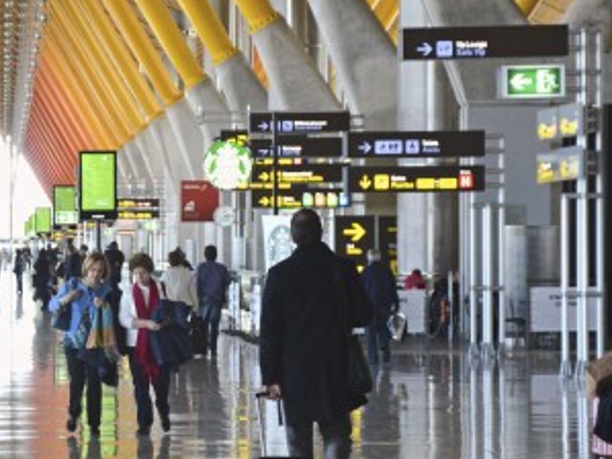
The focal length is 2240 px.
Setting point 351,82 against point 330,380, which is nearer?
point 330,380

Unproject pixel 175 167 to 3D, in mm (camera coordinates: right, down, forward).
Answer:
(-4055, -1934, 69423)

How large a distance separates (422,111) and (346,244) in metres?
3.77

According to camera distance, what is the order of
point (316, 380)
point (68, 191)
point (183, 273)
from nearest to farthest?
point (316, 380) < point (183, 273) < point (68, 191)

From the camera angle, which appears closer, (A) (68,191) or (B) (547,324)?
(B) (547,324)

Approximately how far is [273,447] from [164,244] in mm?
60050

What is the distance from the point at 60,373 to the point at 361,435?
9.36 m

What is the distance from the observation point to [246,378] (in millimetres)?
25074

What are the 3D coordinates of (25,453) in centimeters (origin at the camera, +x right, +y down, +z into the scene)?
(-190, 152, 1515)

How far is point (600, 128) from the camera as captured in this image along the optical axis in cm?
2421

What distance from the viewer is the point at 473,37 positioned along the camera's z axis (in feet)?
82.7

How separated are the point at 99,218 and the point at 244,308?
15.7m

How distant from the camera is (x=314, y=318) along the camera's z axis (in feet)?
34.3

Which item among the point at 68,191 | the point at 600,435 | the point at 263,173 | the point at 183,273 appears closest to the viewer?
the point at 600,435

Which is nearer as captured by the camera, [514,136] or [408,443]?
[408,443]

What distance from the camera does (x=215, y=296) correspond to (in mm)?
31802

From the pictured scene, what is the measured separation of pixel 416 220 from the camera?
130 ft

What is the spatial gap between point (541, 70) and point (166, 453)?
37.1 feet

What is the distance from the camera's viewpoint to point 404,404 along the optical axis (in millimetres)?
20680

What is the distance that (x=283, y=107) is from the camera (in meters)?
44.7

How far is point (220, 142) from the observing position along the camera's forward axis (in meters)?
34.4

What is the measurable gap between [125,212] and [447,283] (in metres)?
27.5

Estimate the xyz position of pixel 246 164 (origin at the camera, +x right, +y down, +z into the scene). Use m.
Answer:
(-0.90, -0.98, 34.03)
